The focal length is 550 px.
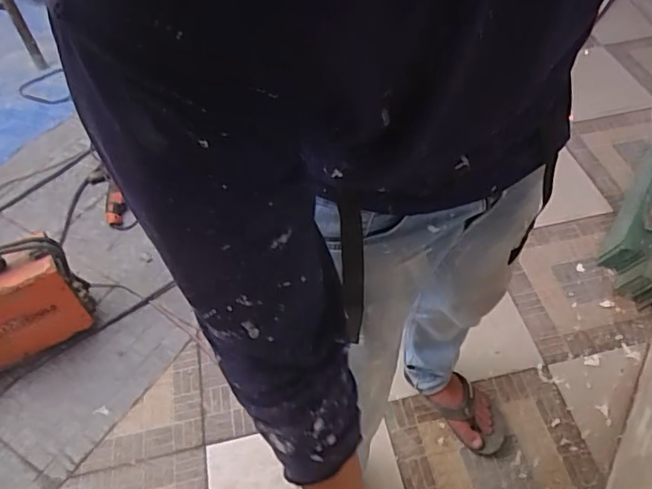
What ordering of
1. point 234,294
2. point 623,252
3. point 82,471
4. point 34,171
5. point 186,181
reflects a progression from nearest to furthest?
1. point 186,181
2. point 234,294
3. point 82,471
4. point 623,252
5. point 34,171

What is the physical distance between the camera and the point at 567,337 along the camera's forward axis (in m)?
1.311

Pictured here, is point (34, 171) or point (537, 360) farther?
point (34, 171)

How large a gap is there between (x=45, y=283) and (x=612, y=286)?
1.362 metres

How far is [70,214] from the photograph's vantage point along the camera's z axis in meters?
1.688

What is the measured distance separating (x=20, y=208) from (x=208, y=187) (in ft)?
5.661

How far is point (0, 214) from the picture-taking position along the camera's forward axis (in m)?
1.725

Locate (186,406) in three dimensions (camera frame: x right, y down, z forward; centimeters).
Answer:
(-31.5, 36.9, 126.6)

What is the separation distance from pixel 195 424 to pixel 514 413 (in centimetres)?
70.2

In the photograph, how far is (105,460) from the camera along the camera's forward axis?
1208 millimetres

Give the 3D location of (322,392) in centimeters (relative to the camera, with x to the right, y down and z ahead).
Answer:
(-0.3, 11.7, 43.7)

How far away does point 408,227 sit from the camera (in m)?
0.573

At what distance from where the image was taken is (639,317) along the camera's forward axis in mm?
1316

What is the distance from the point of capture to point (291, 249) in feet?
1.148

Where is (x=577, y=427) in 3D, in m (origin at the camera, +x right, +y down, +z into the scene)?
(0.535, 0.390, 1.167)

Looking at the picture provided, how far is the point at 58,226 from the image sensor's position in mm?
1665

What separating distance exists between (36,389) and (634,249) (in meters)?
1.488

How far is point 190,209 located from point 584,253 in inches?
54.80

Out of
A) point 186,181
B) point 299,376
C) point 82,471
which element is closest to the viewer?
point 186,181

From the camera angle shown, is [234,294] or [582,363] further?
[582,363]

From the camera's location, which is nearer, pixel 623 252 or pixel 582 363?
pixel 582 363

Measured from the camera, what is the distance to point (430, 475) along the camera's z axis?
1.135 m

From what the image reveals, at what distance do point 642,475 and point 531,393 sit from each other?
0.358 meters
